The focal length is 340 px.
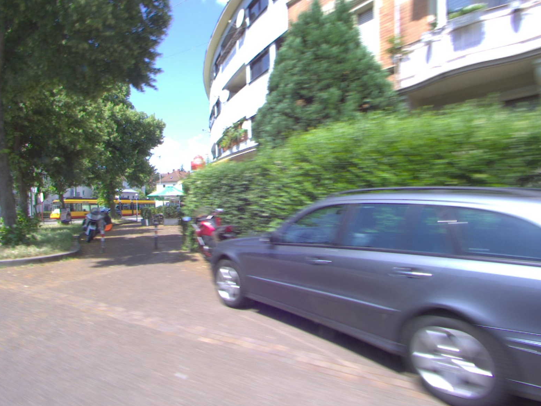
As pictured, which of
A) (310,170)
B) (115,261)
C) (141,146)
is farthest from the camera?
(141,146)

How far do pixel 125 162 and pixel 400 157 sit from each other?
2937 cm

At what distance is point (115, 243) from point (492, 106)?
11.9 m

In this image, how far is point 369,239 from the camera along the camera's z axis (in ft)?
15.5

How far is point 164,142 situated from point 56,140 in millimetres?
16590

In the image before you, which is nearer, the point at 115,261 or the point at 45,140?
the point at 115,261

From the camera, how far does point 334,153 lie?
5546 millimetres

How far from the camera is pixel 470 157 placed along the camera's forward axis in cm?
401

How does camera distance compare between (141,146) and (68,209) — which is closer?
(68,209)

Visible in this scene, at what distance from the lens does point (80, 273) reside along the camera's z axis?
6.73 m

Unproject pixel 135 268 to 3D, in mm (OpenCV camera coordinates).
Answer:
(-2863, 1338, 7090)

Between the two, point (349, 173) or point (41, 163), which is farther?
point (41, 163)

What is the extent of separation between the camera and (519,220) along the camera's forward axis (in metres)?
2.30

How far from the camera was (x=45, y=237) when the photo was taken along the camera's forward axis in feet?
34.9

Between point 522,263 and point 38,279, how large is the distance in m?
7.33

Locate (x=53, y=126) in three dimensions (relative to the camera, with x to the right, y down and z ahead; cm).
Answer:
(-994, -335, 1528)

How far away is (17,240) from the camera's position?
9.17m

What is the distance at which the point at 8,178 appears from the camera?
359 inches

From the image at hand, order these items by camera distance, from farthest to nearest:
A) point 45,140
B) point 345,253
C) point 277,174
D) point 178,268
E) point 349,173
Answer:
point 45,140 > point 178,268 > point 277,174 > point 349,173 > point 345,253

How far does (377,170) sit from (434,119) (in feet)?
3.12

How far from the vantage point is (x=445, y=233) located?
8.49ft

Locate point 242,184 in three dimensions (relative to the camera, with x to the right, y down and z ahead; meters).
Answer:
(-0.60, -0.37, 7.34)

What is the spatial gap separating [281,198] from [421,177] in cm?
249
